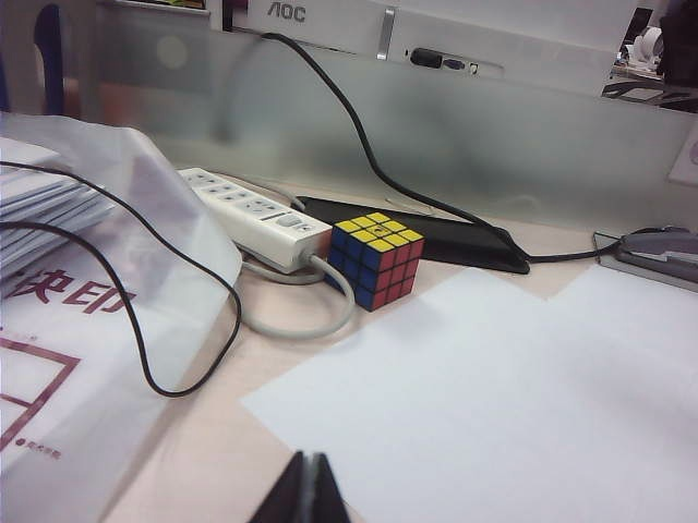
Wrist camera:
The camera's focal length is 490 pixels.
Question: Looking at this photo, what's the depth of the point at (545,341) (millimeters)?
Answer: Looks like 413 mm.

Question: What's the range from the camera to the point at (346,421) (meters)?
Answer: It's 0.304 m away.

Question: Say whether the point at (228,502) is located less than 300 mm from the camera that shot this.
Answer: Yes.

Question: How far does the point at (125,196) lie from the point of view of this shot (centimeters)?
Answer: Around 41.0 cm.

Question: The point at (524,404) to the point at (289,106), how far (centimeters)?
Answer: Looks like 41.8 cm.

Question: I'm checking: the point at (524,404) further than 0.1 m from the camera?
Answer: Yes.

